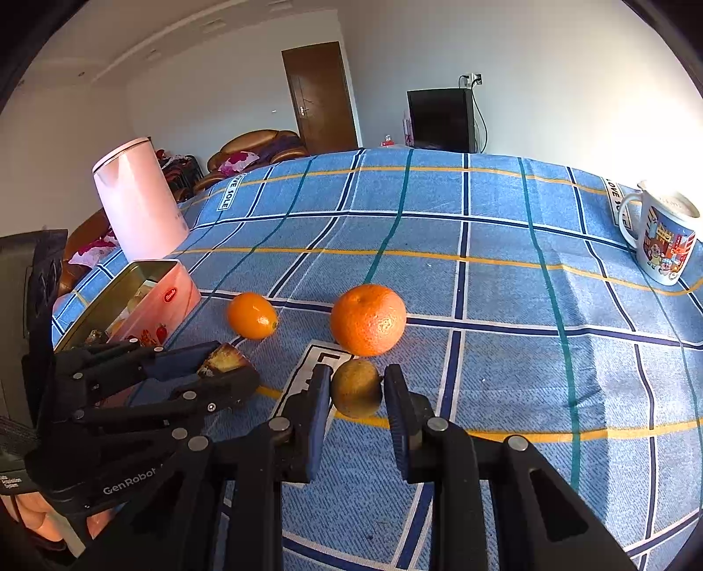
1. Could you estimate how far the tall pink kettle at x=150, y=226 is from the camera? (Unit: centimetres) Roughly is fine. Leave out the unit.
34
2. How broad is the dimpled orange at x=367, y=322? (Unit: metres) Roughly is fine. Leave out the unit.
0.04
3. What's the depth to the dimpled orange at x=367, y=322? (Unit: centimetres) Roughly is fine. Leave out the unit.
15
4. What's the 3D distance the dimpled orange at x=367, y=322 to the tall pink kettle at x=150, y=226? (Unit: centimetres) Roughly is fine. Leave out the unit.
41
